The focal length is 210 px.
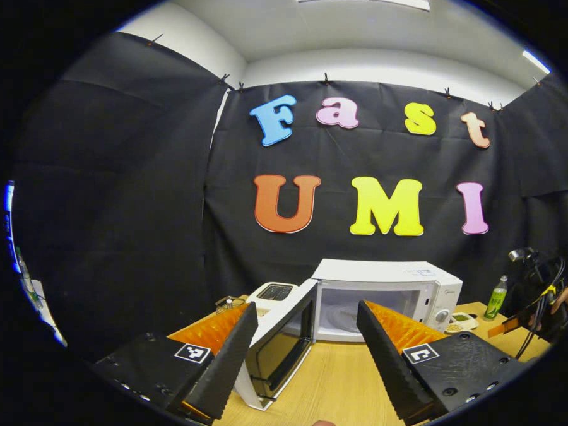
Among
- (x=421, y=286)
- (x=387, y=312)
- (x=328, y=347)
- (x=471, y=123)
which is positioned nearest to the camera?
(x=387, y=312)

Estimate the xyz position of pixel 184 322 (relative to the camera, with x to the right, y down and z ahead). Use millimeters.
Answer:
(-522, 598, 777)

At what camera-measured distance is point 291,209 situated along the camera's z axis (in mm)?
875

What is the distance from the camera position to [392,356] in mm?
59

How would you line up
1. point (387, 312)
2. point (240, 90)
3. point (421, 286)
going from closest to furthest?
point (387, 312), point (421, 286), point (240, 90)

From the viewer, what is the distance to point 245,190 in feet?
3.069

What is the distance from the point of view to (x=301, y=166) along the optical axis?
2.952 feet

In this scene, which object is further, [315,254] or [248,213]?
[248,213]

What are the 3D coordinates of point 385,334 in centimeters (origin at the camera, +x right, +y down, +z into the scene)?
(5.3, 7.7, 8.2)

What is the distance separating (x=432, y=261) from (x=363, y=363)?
0.595m

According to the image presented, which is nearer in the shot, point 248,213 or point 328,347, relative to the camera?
point 328,347

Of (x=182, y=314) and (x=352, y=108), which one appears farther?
(x=352, y=108)

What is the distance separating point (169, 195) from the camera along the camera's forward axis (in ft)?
2.607

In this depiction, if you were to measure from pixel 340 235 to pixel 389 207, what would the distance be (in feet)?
0.828

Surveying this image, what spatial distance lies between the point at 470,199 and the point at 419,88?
784 mm

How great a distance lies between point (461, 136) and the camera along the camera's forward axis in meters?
0.668

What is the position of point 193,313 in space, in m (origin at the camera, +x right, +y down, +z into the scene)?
(-0.481, 0.564, 0.829)

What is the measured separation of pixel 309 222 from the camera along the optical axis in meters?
0.848

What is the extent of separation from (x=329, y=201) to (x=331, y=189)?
5.8cm

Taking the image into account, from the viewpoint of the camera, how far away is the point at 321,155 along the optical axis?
0.886m

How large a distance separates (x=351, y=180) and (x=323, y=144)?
24.5 centimetres

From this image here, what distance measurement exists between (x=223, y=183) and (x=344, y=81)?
93.0 centimetres

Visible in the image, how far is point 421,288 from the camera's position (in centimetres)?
36.6
